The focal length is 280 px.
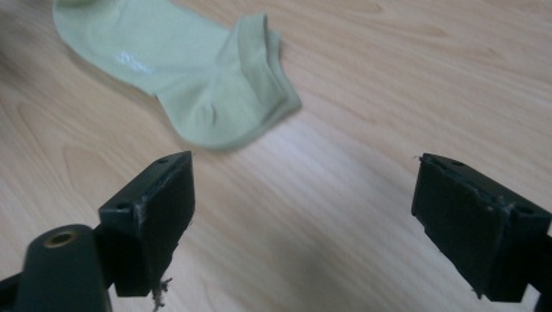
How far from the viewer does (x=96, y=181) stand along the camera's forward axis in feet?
0.545

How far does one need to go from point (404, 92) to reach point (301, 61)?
7.2 cm

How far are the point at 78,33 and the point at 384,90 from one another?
0.243 m

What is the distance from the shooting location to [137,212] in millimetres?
63

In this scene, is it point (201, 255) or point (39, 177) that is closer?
point (201, 255)

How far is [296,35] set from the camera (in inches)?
8.29

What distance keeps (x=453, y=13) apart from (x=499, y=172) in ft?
0.425

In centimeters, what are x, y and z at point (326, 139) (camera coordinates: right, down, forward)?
(3.0, -1.0, 16.9)

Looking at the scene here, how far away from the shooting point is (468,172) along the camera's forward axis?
0.258 feet

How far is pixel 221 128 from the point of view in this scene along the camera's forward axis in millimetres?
172

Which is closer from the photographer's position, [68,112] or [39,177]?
[39,177]

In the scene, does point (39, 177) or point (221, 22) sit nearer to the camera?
point (39, 177)

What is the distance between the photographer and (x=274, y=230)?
146mm

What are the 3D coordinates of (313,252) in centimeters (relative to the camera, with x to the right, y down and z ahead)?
(1.9, 4.8, 14.0)

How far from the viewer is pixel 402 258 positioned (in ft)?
0.447

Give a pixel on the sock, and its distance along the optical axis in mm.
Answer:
[188, 64], 204 mm

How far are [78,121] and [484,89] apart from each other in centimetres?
26.5

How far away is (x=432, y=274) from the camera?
0.132m
